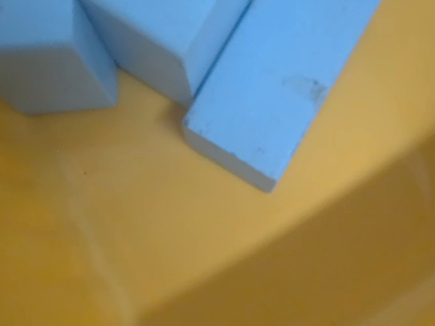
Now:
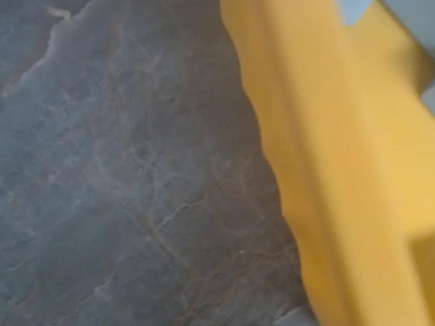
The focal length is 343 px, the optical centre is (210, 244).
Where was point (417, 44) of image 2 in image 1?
[173, 101]
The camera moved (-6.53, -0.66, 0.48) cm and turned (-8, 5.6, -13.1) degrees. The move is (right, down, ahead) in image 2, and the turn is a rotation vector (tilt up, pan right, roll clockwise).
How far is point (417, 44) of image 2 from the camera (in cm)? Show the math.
Same point in image 1: (173, 101)
Lens distortion: small, but non-square pixels can throw off triangulation
Depth ≈ 9.2 cm
